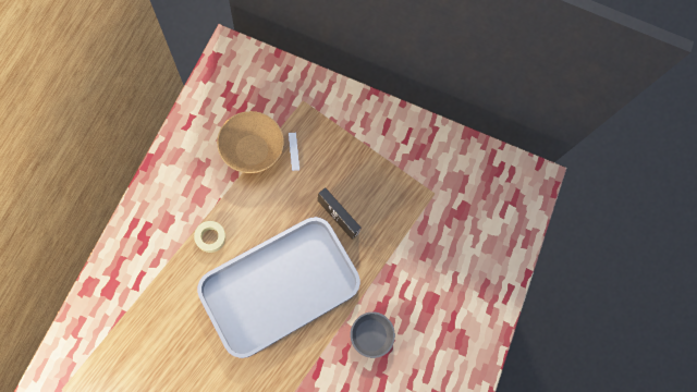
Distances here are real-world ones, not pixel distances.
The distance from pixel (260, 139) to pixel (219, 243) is 0.22 metres.
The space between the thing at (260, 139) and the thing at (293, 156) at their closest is 0.03 metres.
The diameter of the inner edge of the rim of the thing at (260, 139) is 0.12 metres.
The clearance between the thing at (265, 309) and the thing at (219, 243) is 0.03 metres.
